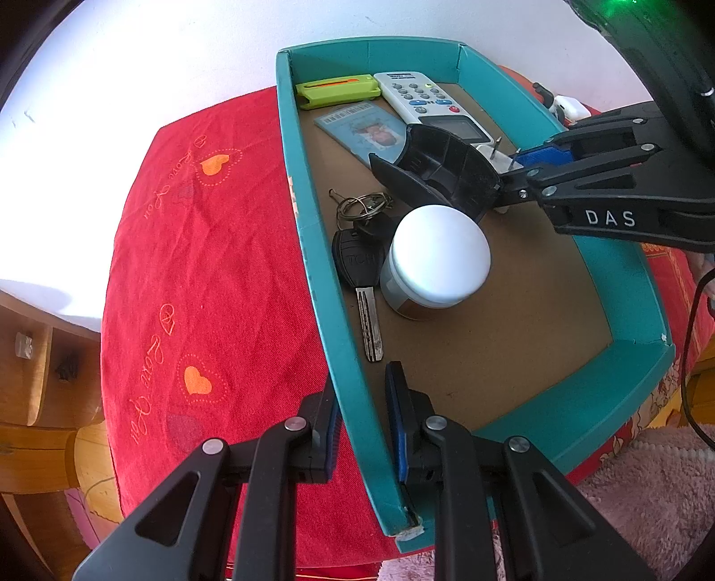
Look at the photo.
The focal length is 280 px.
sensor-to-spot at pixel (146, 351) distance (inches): 5.2
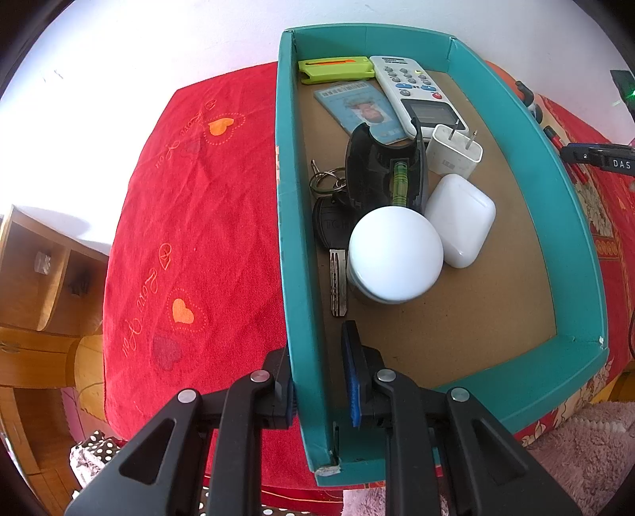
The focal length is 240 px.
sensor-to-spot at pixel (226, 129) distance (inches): 7.1
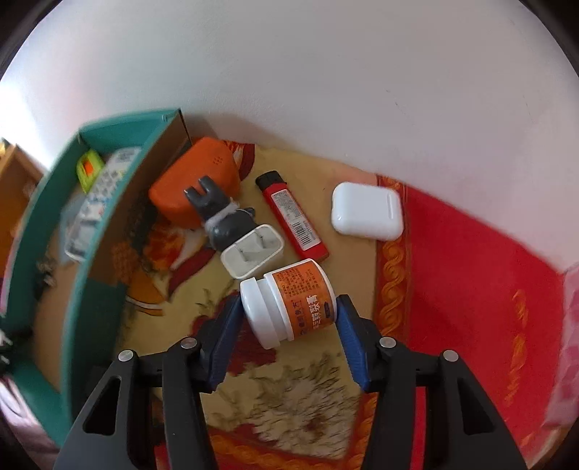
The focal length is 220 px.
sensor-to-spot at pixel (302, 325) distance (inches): 3.8
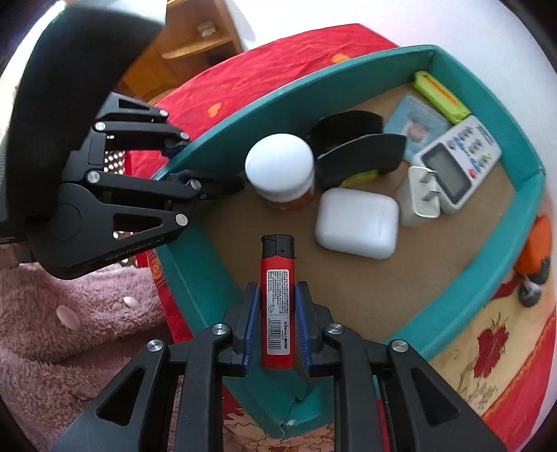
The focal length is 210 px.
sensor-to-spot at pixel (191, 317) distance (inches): 4.0
